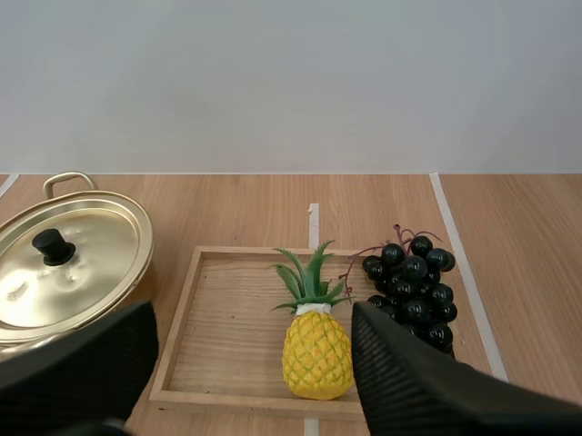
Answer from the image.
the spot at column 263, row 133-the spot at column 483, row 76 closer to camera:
The spot at column 483, row 76
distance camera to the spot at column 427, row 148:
455 mm
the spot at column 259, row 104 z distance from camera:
419 mm
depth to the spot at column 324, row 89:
401 mm
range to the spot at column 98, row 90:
414 mm
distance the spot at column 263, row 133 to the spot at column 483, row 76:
260 mm
